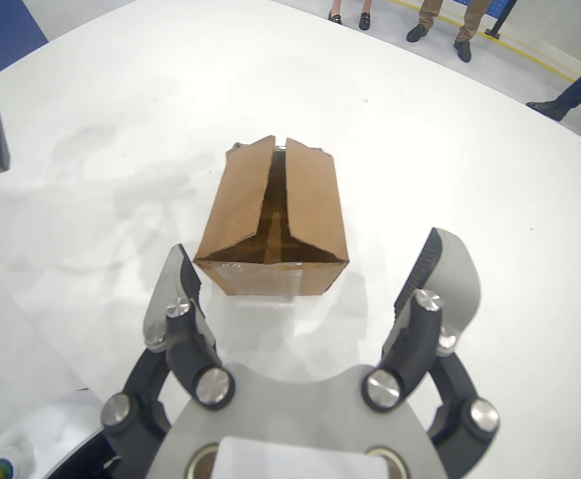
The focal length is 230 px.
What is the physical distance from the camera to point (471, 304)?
0.071 m

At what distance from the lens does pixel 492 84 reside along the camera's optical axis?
55.12 inches

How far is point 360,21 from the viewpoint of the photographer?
1.614 m

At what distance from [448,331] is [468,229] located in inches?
8.33

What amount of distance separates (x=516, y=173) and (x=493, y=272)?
0.506 ft

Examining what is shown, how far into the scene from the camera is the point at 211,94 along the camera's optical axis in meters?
0.292

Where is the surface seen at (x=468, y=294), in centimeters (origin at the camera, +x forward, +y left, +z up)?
(7.2, -5.7, -1.7)

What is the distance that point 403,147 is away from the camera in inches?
10.76

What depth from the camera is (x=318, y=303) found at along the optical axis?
7.55 inches

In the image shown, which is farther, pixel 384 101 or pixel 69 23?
pixel 69 23

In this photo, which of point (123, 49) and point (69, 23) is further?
point (69, 23)

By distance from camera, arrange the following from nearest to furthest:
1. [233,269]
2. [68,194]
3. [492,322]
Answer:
1. [233,269]
2. [492,322]
3. [68,194]

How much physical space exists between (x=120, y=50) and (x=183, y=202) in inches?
12.63

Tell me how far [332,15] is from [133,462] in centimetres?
239.7

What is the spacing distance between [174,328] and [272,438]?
0.046 m

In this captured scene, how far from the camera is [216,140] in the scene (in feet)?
0.847

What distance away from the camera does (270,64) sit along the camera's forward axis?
328 mm

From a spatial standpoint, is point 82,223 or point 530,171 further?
point 530,171

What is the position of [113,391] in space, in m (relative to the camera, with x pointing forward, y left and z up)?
(0.157, 0.124, -0.107)

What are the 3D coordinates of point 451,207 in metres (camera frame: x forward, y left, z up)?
(0.241, -0.174, 0.035)

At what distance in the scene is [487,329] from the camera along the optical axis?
0.190 meters

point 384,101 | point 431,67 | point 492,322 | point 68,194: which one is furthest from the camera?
point 431,67

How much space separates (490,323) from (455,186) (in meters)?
0.146
